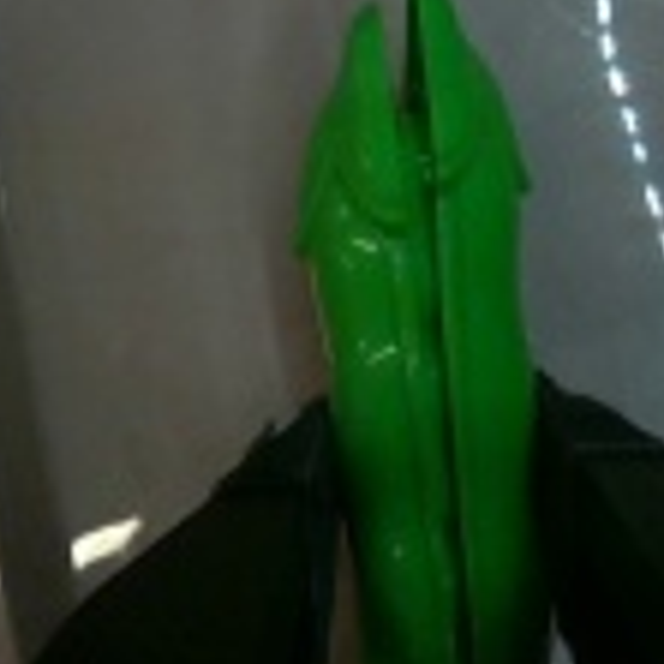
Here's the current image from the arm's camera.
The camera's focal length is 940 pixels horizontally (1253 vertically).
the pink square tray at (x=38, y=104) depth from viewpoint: 153 millimeters
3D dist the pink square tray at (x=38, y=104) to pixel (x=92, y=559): 56 millimeters
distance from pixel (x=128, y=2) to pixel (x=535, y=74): 65 millimeters
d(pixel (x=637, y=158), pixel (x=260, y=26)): 61 millimeters
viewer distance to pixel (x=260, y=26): 148 millimeters
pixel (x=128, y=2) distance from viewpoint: 150 millimeters
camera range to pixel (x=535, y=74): 146 millimeters
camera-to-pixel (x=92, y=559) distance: 157 millimeters
